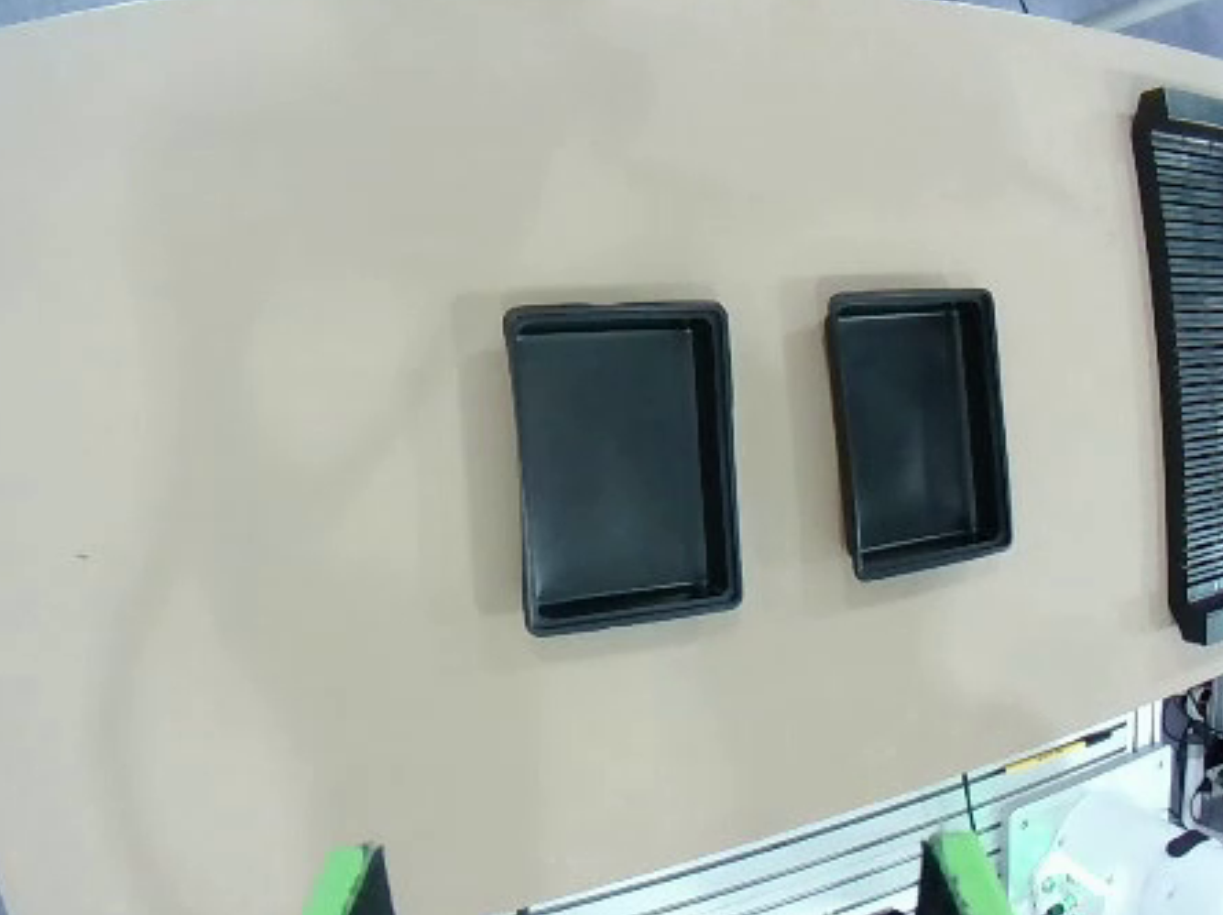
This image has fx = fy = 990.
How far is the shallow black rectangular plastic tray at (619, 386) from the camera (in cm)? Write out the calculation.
Actual size ≈ 18.8 cm
Edge pixels: (615, 307), (633, 622)
Size in pixels = √((633 − 615)² + (622 − 307)²) = 316 px
Depth = focal length × actual size ÷ size in pixels = 990 × 18.8 ÷ 316 = 58.9 cm
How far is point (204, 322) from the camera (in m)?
0.510
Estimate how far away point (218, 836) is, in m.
0.547
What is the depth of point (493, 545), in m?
0.587
